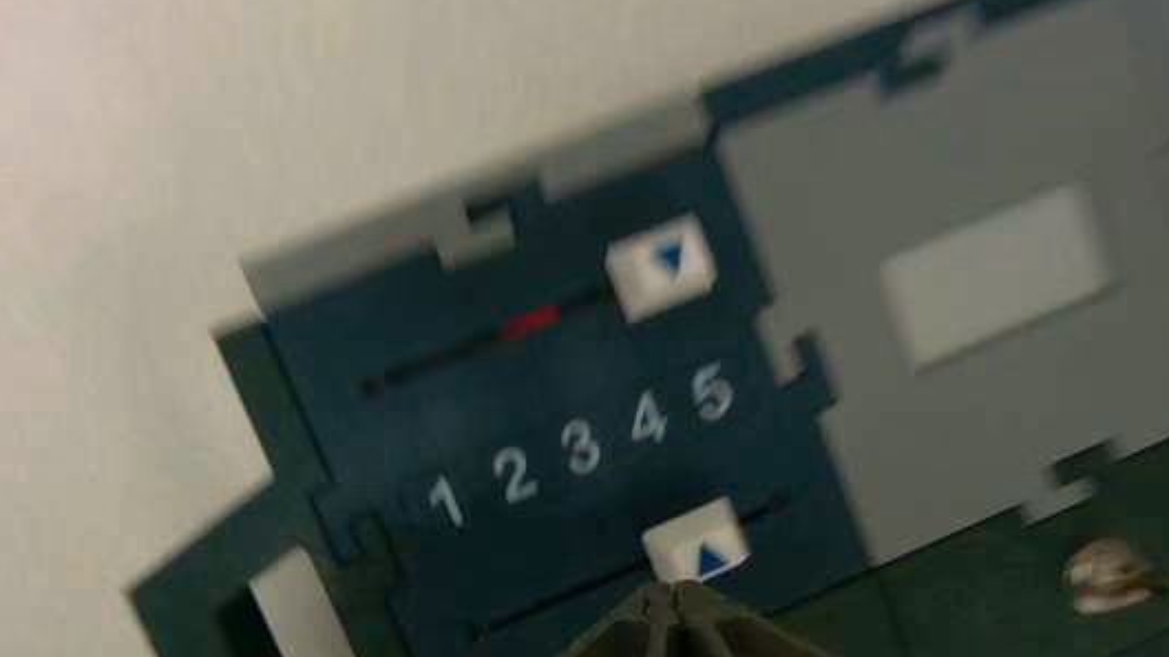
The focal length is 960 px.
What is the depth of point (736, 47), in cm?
28.3
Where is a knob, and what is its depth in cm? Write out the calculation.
Position in the image: (701, 543)
Edges: (650, 565), (741, 526)
Size in the image = √((741 − 650)² + (565 − 526)²) = 99 px
Real size ≈ 2.1 cm
Distance = focal length × real size ÷ size in the image = 960 × 2.1 ÷ 99 = 20.4 cm
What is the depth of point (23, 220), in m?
0.26
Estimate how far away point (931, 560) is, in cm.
21.2
